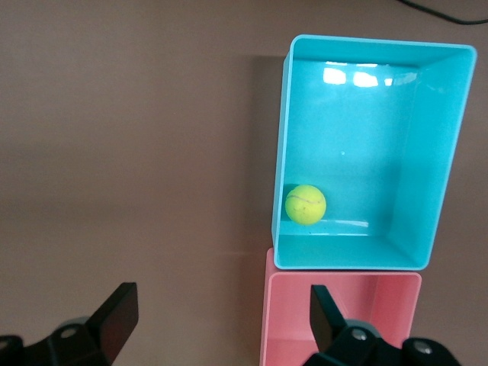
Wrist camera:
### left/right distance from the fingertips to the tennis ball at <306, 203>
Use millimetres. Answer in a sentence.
The arm's lateral step to align the jaws with the tennis ball at <306, 203> is 107 millimetres right.

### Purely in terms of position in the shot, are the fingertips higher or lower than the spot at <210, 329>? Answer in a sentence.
The fingertips are higher in the shot.

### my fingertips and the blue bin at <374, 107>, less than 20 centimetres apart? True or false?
false

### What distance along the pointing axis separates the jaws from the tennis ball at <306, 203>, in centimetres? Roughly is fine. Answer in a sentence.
Only counting the approach direction, the tennis ball at <306, 203> is forward of the fingertip plane by 29 centimetres.

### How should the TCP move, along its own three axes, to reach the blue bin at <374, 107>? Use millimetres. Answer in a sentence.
The fingertips will meet the blue bin at <374, 107> after a gripper-frame move of 223 millimetres right, 148 millimetres up and 333 millimetres forward.

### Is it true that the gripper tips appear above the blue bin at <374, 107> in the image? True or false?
False.

